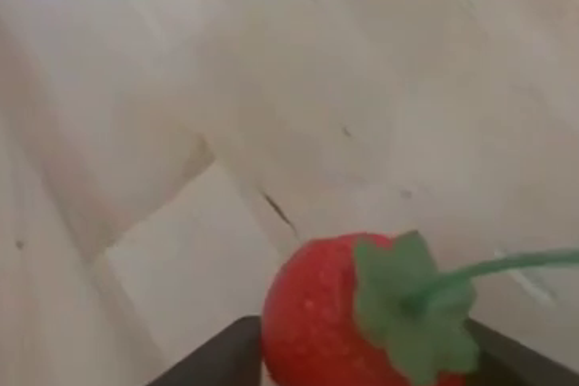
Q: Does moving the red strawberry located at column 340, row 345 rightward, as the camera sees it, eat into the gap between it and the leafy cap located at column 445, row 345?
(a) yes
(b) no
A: a
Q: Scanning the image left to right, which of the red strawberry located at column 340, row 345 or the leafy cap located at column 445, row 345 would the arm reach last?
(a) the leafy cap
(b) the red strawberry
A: a
